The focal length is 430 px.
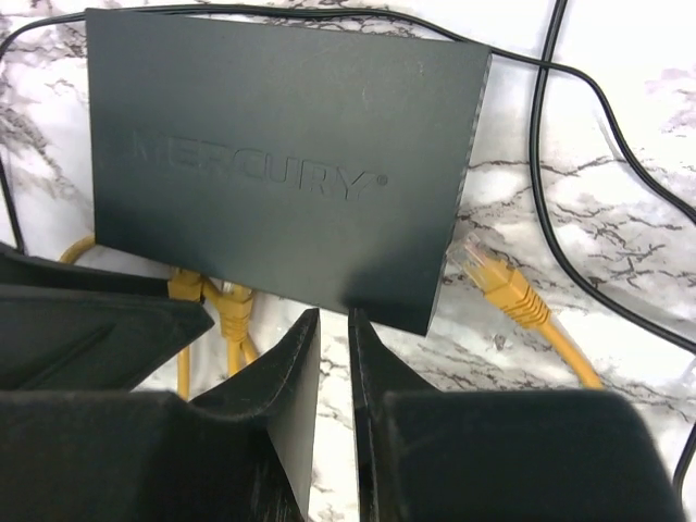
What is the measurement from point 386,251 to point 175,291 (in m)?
0.11

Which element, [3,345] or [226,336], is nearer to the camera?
[3,345]

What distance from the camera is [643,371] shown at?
0.520ft

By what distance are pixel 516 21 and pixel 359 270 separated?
10.0 centimetres

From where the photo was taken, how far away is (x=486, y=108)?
0.15 m

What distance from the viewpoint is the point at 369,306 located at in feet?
0.53

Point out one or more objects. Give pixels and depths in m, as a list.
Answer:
- loose plug [495, 280]: 0.149 m

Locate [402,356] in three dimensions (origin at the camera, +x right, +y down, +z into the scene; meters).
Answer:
(0.023, 0.041, 0.190)

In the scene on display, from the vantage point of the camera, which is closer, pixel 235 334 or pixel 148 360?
pixel 148 360

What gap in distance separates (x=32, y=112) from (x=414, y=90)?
0.692 ft

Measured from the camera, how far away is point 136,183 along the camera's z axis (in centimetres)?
18.0

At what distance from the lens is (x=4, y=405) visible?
0.111 ft

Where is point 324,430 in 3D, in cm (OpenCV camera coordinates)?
(-1.3, 8.5, 21.6)

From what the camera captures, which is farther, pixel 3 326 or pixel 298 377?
pixel 3 326

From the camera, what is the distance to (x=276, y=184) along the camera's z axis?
159mm

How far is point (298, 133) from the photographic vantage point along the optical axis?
152 mm

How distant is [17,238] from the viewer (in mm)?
252

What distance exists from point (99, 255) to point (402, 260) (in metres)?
0.18
